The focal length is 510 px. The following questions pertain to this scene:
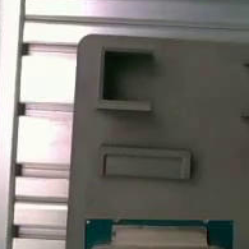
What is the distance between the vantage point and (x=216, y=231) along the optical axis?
0.165 metres

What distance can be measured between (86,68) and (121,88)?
0.087 ft

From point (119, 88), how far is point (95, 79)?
1.7 centimetres

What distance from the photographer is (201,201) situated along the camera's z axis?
0.331 meters

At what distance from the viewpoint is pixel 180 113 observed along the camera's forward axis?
328 millimetres

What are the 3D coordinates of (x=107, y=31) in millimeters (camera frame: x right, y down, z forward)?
(-11, -62, 333)

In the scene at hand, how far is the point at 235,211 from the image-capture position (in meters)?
0.331

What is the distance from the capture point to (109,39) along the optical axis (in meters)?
0.326

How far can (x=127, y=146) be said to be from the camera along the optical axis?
32.8 cm

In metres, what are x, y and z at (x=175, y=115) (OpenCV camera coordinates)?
(0.033, -0.006, 0.328)

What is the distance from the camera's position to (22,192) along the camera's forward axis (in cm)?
33.7

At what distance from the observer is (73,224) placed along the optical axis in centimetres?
33.0

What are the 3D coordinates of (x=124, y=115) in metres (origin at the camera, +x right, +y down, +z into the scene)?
(0.000, -0.006, 0.328)

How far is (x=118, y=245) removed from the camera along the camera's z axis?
15.3 cm

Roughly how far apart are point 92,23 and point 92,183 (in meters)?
0.104

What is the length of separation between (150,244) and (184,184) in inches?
7.08

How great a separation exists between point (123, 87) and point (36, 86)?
58mm
